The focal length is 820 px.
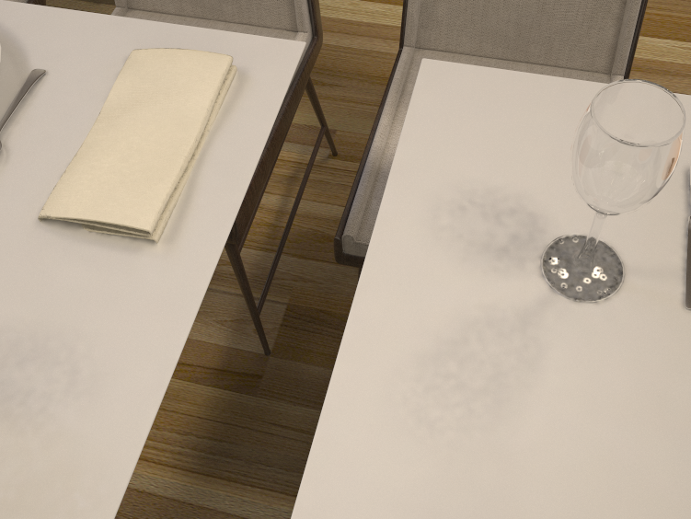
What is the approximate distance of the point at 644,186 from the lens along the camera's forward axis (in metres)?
0.66

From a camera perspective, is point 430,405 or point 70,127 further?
point 70,127

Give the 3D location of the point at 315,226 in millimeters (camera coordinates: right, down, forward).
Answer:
(-68, -73, 1821)

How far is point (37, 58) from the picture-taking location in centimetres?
105

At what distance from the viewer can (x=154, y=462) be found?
154 centimetres

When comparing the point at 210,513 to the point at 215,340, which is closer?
the point at 210,513

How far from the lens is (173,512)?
1.48 metres

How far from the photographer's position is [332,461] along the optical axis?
0.74 metres

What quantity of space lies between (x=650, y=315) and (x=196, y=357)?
105 cm

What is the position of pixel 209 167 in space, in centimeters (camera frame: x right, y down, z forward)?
(-16, -11, 94)

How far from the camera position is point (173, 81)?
3.23 feet

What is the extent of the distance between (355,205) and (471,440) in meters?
0.56

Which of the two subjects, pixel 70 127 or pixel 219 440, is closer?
pixel 70 127

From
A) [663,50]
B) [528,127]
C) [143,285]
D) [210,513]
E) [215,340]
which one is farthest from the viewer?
[663,50]

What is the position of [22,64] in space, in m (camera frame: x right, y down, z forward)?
(-0.42, -0.25, 1.05)

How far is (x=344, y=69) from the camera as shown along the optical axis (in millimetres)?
2092

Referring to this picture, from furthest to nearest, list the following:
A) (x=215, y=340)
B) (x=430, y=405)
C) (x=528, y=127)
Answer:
(x=215, y=340) → (x=528, y=127) → (x=430, y=405)

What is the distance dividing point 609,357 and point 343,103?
136cm

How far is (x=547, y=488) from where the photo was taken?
717 millimetres

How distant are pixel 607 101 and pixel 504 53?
2.53 feet

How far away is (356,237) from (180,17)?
63 centimetres

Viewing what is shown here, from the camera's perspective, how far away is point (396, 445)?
744 mm

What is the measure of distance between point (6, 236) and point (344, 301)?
905 mm
